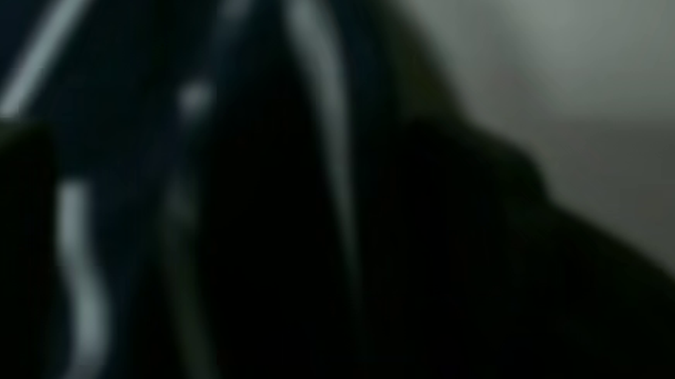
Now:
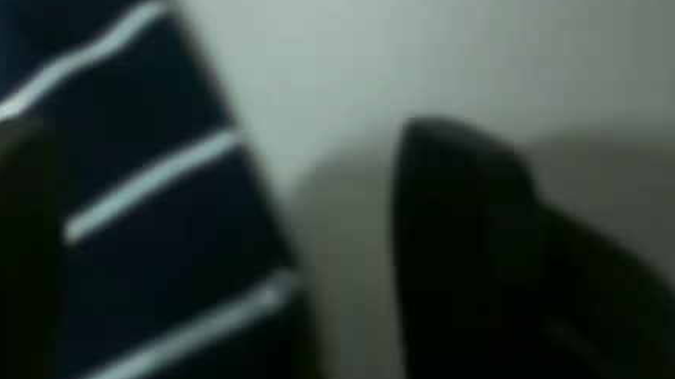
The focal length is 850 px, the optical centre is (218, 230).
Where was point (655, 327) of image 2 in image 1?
on the gripper
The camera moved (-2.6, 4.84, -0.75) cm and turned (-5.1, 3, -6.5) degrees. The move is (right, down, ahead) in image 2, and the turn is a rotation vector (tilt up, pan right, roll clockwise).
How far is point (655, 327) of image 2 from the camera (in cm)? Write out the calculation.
Same point in image 1: it moves with the camera, so can't triangulate
Depth ≈ 7.2 cm
